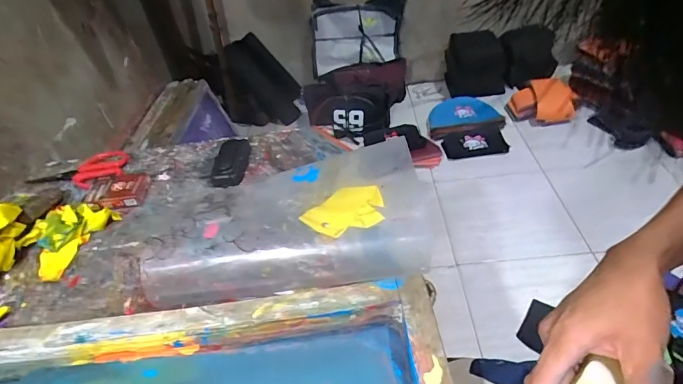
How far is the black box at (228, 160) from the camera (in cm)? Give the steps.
Opposite edges: (237, 138), (224, 187)
True size parallel to the image plane ≈ 8.5 cm
Apparent size = √((237 − 224)² + (187 − 138)²) = 51 px
Focal length ≈ 420 px
Depth = focal length × true size / apparent size = 420 × 8.5 / 51 = 70.0 cm
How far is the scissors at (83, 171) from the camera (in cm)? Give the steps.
Opposite edges: (30, 183), (118, 150)
True size parallel to the image plane ≈ 16.4 cm
Apparent size = √((118 − 30)² + (183 − 150)²) = 94 px
Depth = focal length × true size / apparent size = 420 × 16.4 / 94 = 73.3 cm
